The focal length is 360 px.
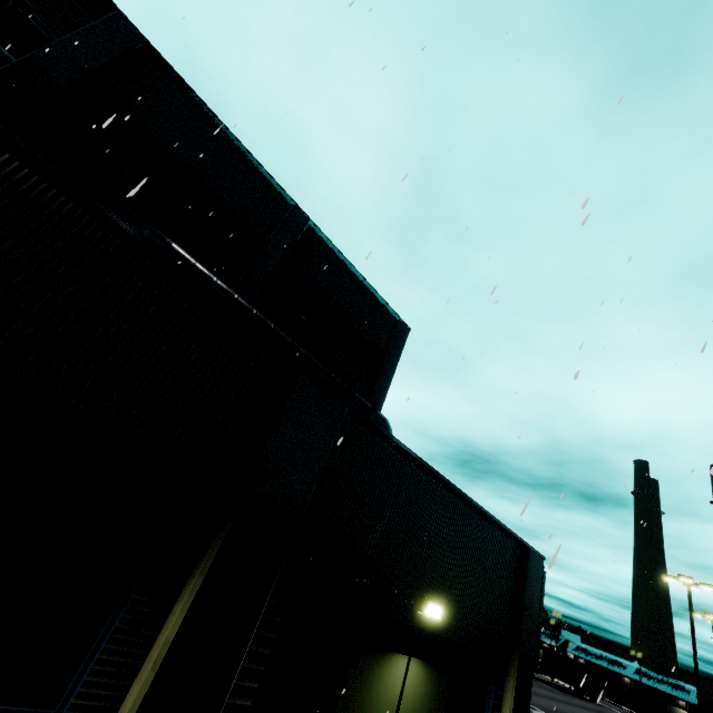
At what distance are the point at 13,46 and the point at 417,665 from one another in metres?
18.1

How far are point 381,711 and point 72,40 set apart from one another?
1822 cm

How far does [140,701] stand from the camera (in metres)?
3.32

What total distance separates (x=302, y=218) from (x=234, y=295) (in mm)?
5771

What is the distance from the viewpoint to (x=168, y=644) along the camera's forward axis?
11.6 ft

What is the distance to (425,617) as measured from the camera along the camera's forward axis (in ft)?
21.0

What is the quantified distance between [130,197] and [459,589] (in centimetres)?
1413

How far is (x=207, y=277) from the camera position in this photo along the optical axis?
1154cm

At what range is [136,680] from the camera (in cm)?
347

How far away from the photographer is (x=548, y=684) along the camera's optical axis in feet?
161

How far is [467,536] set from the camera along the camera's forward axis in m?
7.65

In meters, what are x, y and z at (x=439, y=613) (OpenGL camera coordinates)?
(1.49, -4.62, -6.41)

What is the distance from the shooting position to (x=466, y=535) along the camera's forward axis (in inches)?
300

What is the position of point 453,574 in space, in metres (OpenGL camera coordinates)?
(1.96, -4.37, -7.15)

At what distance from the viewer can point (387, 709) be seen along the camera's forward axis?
5.70 meters

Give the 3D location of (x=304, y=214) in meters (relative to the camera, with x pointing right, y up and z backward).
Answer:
(-2.32, 6.36, -15.96)

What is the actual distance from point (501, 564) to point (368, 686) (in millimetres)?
4412

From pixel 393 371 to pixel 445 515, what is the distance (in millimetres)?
11709
